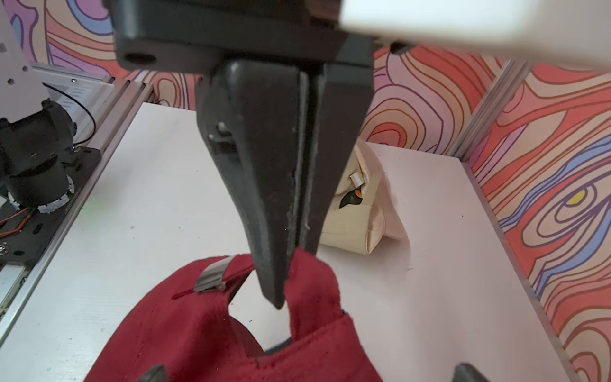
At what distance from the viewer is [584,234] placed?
48.7 cm

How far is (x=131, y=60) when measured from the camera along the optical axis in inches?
3.65

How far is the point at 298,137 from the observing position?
0.11 metres

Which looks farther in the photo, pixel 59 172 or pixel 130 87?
pixel 130 87

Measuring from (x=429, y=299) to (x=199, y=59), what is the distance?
18.73 inches

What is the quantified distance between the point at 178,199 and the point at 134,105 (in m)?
0.24

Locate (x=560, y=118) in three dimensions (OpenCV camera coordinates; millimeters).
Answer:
(457, -121, 558)

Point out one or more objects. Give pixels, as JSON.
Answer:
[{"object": "metal buckle", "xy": [212, 279]}]

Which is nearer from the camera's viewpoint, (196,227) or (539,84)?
(196,227)

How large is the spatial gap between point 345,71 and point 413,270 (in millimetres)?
452

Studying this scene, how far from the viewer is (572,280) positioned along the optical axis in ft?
1.62

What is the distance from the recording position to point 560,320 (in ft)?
1.64

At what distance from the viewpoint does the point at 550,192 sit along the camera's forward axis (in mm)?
556

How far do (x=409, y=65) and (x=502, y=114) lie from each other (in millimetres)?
238

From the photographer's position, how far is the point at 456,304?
478 mm

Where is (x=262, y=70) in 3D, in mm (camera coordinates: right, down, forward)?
(-13, -34, 99)

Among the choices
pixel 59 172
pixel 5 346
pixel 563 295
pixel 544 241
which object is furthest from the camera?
pixel 544 241

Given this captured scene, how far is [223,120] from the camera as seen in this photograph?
11.0 centimetres
